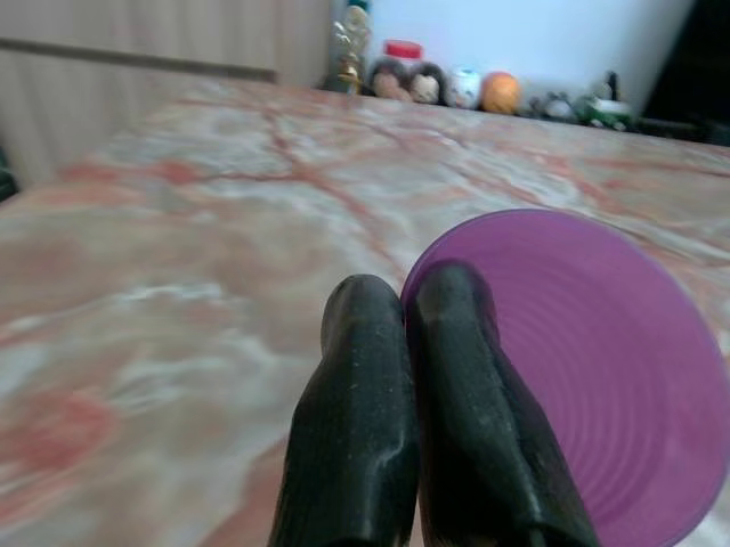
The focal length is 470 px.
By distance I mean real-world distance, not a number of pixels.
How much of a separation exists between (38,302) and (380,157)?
36.3cm

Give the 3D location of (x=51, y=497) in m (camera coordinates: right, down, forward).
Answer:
(-0.132, 0.096, 0.194)

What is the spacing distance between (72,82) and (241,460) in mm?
946

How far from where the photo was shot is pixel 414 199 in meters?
0.450

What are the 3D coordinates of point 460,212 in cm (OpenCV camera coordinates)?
(8.8, -5.4, 43.8)

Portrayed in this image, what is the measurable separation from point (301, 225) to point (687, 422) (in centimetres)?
32.0

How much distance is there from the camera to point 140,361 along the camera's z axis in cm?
25.6

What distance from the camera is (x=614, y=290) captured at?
0.126 m

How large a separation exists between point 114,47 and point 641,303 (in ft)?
3.238

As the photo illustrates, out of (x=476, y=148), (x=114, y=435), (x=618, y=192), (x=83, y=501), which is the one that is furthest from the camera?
(x=476, y=148)

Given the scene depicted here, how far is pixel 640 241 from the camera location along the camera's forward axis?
427 mm

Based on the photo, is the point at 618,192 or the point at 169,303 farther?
the point at 618,192

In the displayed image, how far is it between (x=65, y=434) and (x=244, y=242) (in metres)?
0.182

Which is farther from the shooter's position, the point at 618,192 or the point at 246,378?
the point at 618,192

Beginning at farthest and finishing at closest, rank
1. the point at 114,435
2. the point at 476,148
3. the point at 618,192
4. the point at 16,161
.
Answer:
the point at 16,161 → the point at 476,148 → the point at 618,192 → the point at 114,435

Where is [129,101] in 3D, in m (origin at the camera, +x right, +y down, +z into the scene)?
(-0.458, -0.324, 0.897)

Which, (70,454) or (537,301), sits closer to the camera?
(537,301)

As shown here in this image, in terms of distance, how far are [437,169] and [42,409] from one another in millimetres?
420

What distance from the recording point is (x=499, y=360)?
0.068 metres

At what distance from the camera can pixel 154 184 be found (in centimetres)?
42.7

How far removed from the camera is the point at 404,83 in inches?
49.91

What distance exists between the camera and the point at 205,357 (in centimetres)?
26.3

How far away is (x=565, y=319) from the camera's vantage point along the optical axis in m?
0.130
